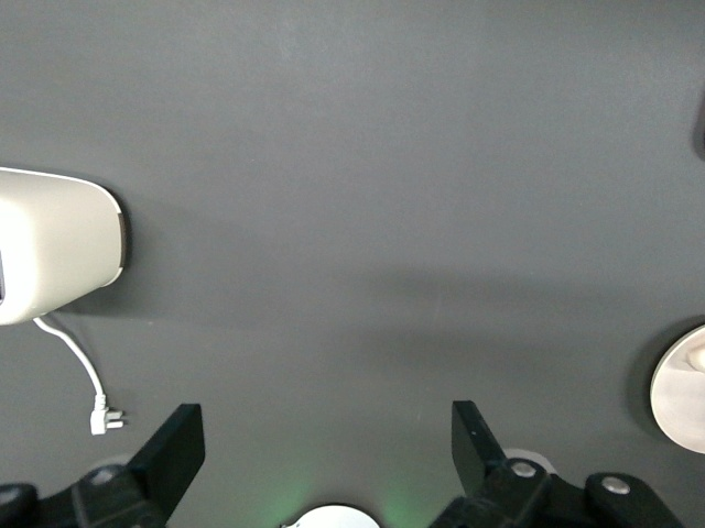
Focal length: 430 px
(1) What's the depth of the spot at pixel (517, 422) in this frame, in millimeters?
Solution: 588mm.
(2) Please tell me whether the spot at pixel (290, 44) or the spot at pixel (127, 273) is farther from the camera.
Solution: The spot at pixel (127, 273).
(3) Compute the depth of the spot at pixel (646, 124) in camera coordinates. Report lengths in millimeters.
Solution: 479mm.
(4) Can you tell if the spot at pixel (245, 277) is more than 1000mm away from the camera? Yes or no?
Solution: No.
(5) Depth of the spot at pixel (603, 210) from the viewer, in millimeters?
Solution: 507mm.
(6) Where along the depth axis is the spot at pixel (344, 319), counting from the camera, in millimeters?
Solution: 558mm.
